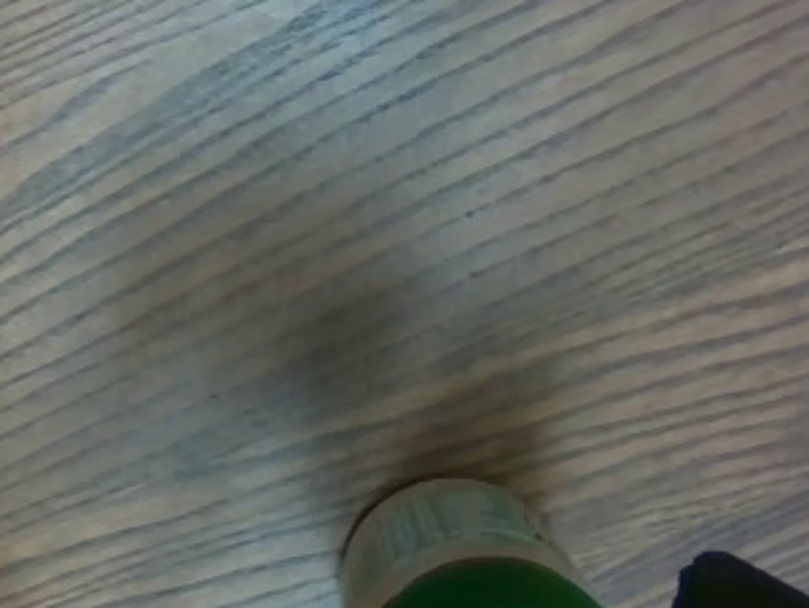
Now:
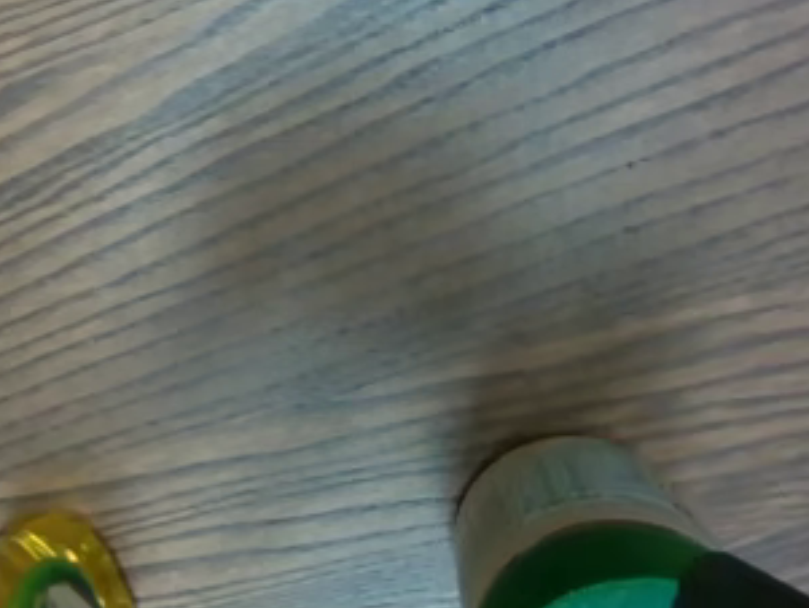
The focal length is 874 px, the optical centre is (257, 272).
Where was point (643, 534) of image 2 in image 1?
[501, 568]
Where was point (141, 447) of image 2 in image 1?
[25, 531]
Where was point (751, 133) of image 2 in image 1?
[574, 177]
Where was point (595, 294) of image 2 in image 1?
[450, 339]
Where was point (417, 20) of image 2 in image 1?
[258, 92]
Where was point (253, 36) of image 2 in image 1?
[103, 117]
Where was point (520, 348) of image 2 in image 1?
[386, 397]
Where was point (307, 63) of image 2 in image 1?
[157, 139]
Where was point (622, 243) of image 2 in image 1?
[470, 288]
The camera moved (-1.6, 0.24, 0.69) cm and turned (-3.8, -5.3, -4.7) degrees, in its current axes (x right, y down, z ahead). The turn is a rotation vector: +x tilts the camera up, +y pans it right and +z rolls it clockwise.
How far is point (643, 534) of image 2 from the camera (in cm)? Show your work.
Match in image 1: (501, 568)
Lens distortion: small
With the camera's turn undone = (501, 568) rotated by (3.8, 5.3, 4.7) degrees = (561, 535)
Disparity in x = 561 - 643 = -82 px
Pixels from centre = 561 - 257 = 304 px
Depth = (focal length * move right - pixels from centre * move ahead) / disparity = (874 * (-1.6) - 304 * 0.69) / (-82) = (-1398.4 - 209.76) / (-82) = -1608.16 / (-82) = 19.6 cm
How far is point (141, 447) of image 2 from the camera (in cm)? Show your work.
Match in image 1: (25, 531)
Lens distortion: small
With the camera's turn undone = (25, 531) rotated by (3.8, 5.3, 4.7) degrees = (95, 449)
Disparity in x = 95 - 141 = -46 px
Pixels from centre = 95 - 257 = -162 px
Depth = (focal length * move right - pixels from centre * move ahead) / disparity = (874 * (-1.6) - (-162) * 0.69) / (-46) = (-1398.4 - (-111.78)) / (-46) = -1286.62 / (-46) = 28.0 cm
